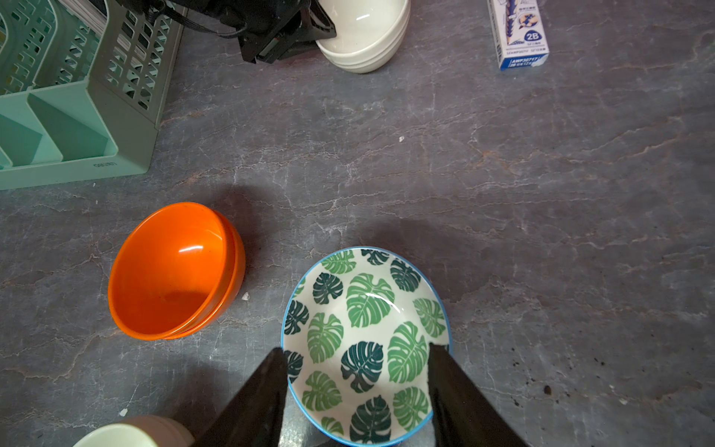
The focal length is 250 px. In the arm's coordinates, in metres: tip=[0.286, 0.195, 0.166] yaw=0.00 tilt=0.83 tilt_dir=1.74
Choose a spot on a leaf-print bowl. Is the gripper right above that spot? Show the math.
Leaf-print bowl: at (366, 317)
Going straight down, the gripper lands at: (381, 337)
Gap right in the picture ≈ -0.013 m
Gap up in the picture ≈ 0.015 m
Picture right, in the arm's axes = (cos(yaw), sin(yaw)) = (cos(0.00), sin(0.00)) = (1.000, 0.000)
Picture up, in the arm's axes = (-sin(yaw), cos(yaw)) = (0.000, 1.000)
Move = gap right × picture right + gap up × picture up = -0.013 × (1.000, 0.000) + 0.015 × (0.000, 1.000) = (-0.013, 0.015) m
Goal = tip + move = (0.286, 0.195) + (-0.013, 0.015) = (0.273, 0.210) m
Length of the move = √((-0.013)² + 0.015²) = 0.01985 m
Lined up (within 0.02 m)? 0.01985 < 0.02, so yes
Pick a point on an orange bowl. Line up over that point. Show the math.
Orange bowl: at (175, 263)
Going straight down, the gripper lands at: (381, 337)
Gap right in the picture ≈ -0.208 m
Gap up in the picture ≈ 0.063 m
Picture right, in the arm's axes = (cos(yaw), sin(yaw)) = (cos(0.00), sin(0.00)) = (1.000, 0.000)
Picture up, in the arm's axes = (-sin(yaw), cos(yaw)) = (0.000, 1.000)
Move = gap right × picture right + gap up × picture up = -0.208 × (1.000, 0.000) + 0.063 × (0.000, 1.000) = (-0.208, 0.063) m
Goal = tip + move = (0.286, 0.195) + (-0.208, 0.063) = (0.078, 0.258) m
Length of the move = √((-0.208)² + 0.063²) = 0.217 m
Lined up already (within 0.02 m)? 0.217 ≥ 0.02, so no
